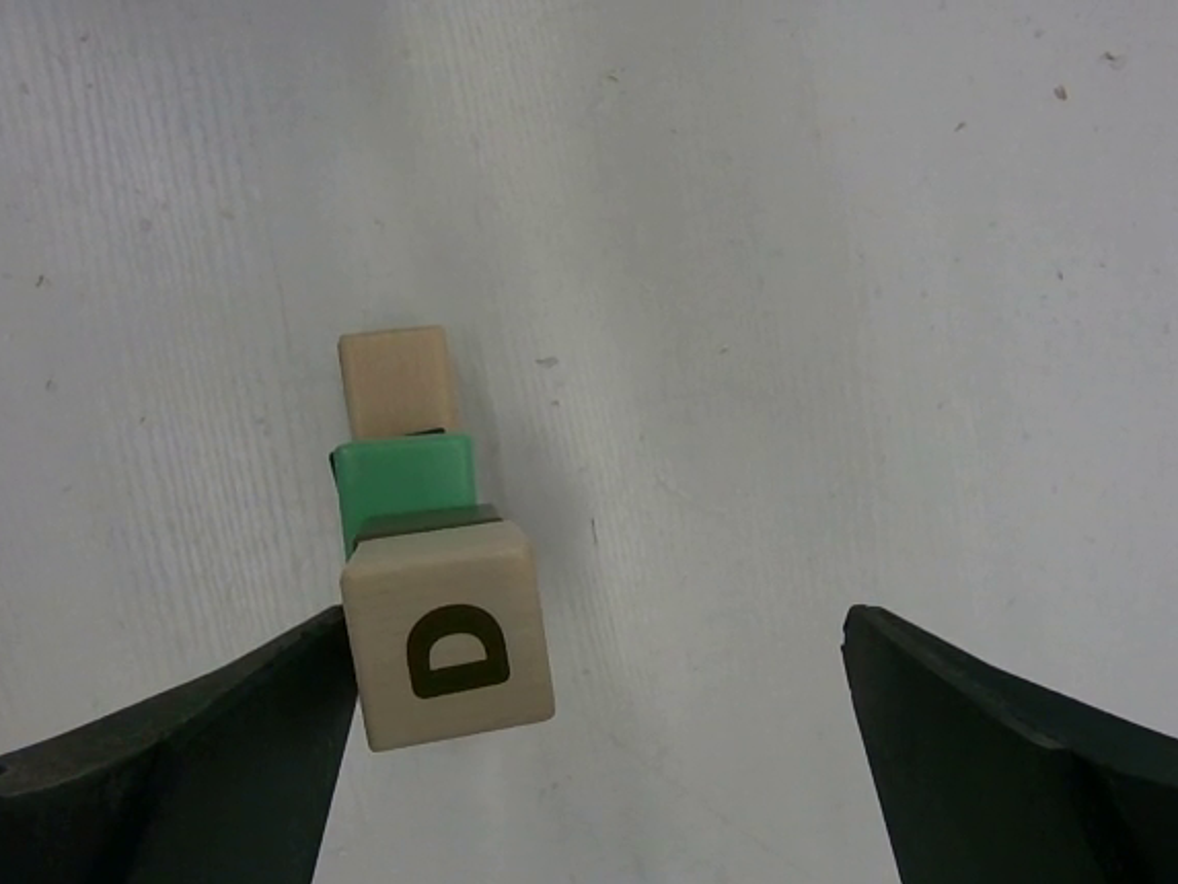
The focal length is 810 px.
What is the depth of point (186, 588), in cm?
26.3
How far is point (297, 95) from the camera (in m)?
0.255
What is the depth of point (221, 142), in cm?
25.2
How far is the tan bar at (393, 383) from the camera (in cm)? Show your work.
Physical size ≈ 3.0 cm
Edge pixels: (345, 389), (451, 376)
Size in pixels = √((451 - 345)² + (389 - 376)²) = 107 px
Distance = focal length · physical size / size in pixels = 810 · 3.0 / 107 = 22.7 cm
